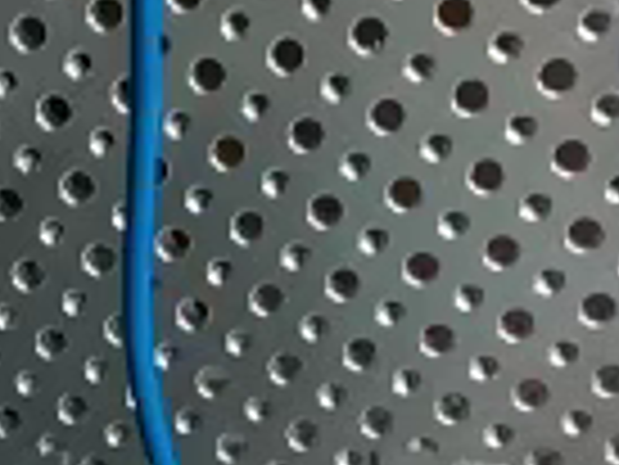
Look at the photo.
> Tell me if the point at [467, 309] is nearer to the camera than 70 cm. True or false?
True.
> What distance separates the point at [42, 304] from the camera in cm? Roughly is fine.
35 cm.
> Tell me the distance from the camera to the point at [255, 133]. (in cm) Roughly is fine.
34 cm.
